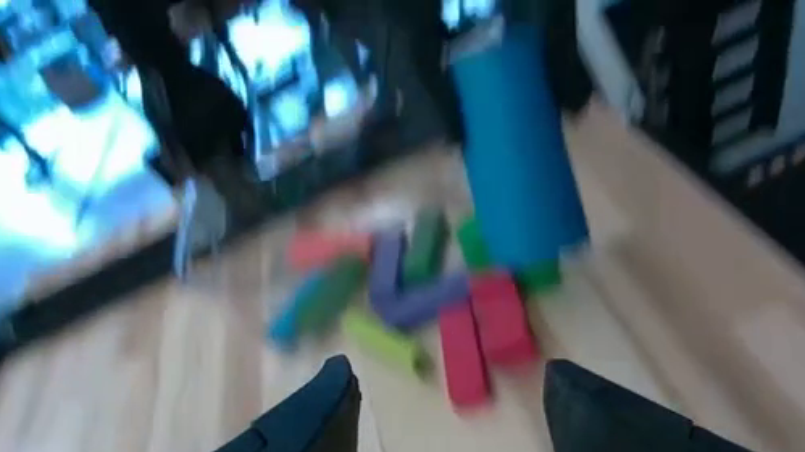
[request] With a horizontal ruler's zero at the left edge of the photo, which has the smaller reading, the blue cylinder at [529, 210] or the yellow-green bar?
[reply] the yellow-green bar
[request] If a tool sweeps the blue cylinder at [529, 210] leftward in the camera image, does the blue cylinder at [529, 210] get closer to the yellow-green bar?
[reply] yes
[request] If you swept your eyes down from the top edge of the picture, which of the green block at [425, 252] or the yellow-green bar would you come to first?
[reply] the green block
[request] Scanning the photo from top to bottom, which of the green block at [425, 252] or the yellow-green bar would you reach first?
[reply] the green block
